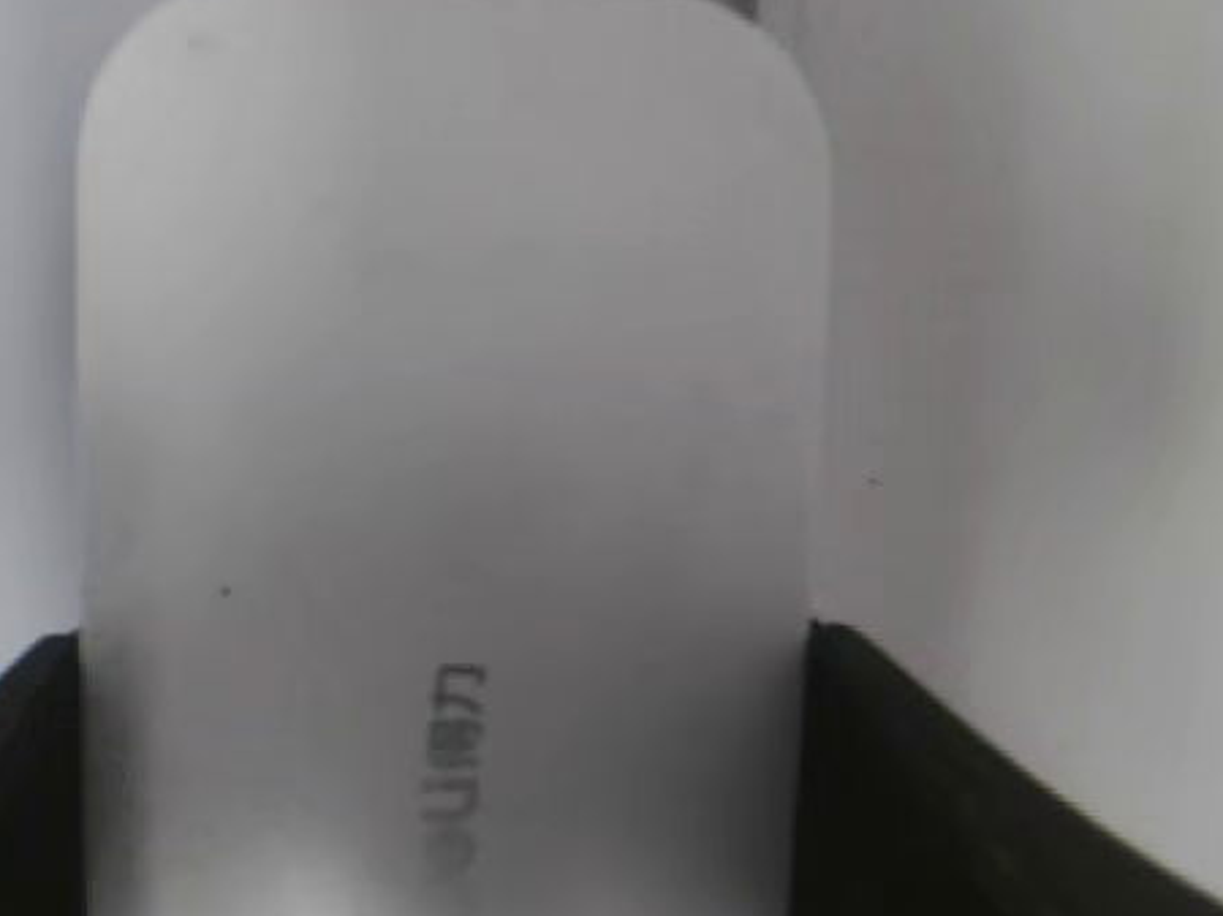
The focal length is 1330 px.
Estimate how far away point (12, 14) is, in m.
0.16
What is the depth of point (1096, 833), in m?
0.09
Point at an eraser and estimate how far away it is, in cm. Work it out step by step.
Location: (449, 381)
Endpoints: (86, 557), (806, 565)
Apparent span = √((806 - 86)² + (565 - 557)²) = 720 px
Actual span ≈ 5.7 cm
Distance from the camera = focal length · actual span / apparent span = 1330 · 5.7 / 720 = 10.5 cm
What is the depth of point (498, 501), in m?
0.11
